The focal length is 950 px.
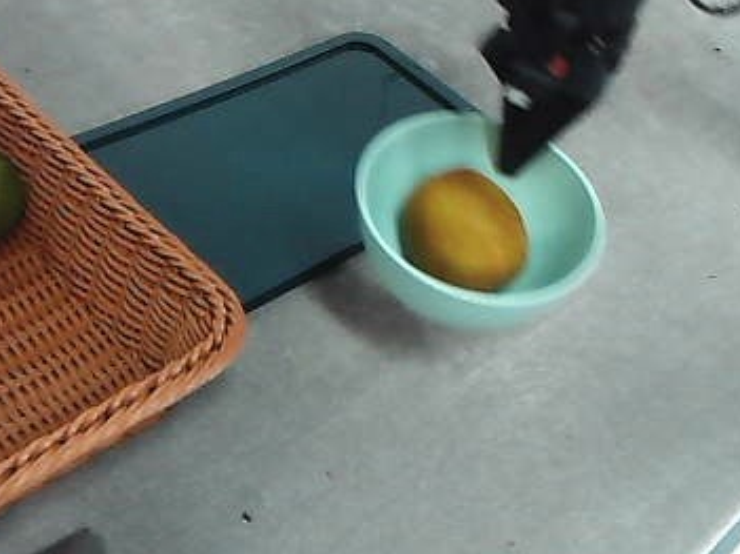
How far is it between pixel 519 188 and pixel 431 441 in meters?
0.15

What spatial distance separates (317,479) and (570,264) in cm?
16.8

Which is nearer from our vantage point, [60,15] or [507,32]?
[507,32]

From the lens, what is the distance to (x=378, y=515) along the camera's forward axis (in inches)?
17.35

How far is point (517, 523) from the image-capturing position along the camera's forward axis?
0.45m

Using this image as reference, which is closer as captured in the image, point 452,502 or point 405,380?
point 452,502

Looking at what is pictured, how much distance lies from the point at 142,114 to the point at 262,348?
0.19m

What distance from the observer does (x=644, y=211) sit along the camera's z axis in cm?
61.3

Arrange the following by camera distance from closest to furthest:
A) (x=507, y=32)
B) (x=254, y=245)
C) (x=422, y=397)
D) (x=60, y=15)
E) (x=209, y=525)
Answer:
(x=209, y=525) → (x=507, y=32) → (x=422, y=397) → (x=254, y=245) → (x=60, y=15)

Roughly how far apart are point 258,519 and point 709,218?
0.36m

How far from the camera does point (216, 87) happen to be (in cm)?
63.8

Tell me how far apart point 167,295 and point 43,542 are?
0.390ft

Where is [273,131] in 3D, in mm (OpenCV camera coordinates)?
(-60, -92, 618)

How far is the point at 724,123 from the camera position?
693mm

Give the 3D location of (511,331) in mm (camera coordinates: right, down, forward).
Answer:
(79, 31, 528)

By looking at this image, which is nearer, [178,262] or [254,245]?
[178,262]

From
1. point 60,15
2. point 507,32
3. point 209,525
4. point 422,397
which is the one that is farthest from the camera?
point 60,15

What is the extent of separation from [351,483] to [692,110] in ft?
1.36

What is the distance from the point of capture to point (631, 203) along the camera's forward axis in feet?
2.03

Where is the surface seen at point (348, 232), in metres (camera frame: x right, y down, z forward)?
(-0.012, -0.026, 0.563)

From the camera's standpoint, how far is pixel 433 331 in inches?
20.53

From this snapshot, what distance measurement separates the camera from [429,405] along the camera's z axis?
0.49 metres

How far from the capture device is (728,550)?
447mm
